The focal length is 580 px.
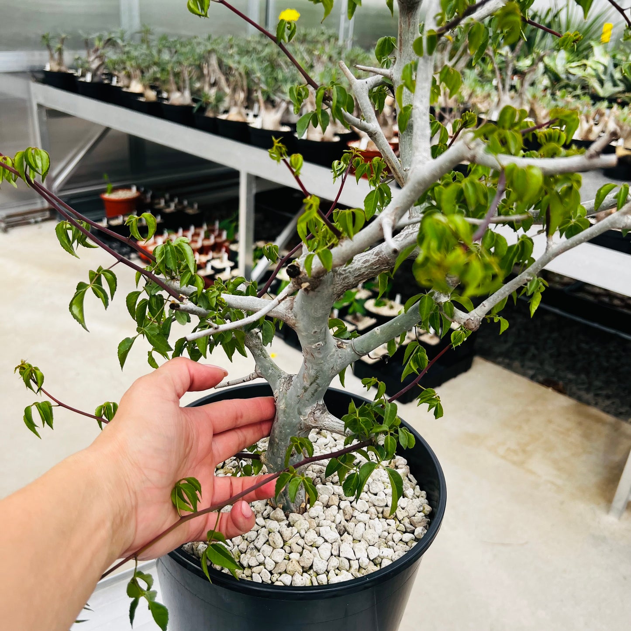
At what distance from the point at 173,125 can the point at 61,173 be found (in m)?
1.34

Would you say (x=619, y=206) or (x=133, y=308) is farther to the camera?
(x=133, y=308)

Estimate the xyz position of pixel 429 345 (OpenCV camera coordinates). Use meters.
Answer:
(0.44, 0.11, 2.22)

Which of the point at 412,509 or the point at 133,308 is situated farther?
the point at 412,509

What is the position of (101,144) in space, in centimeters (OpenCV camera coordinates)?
(-138, -110, 372)

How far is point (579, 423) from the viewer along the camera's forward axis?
2.06m

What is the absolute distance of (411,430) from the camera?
1031 mm

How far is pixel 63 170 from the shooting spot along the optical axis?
3.58 meters

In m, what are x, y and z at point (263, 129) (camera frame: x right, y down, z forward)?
(-0.20, -0.72, 2.23)

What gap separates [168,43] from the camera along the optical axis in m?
3.22

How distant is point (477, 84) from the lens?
267cm

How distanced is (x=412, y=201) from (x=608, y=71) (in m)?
3.05

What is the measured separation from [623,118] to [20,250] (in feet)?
9.28

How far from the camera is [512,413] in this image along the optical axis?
2.08 meters

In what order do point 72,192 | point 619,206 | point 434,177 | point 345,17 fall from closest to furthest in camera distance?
point 434,177 → point 619,206 → point 72,192 → point 345,17

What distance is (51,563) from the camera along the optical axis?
0.62 metres

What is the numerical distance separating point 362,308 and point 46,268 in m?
1.58

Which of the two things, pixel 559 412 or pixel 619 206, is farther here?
pixel 559 412

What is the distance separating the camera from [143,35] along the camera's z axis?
3547 mm

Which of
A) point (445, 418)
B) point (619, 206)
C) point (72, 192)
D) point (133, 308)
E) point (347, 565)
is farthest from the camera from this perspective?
point (72, 192)

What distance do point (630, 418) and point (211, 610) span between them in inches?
72.5

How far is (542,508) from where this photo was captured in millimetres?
1675

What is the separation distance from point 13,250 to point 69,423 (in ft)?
5.04
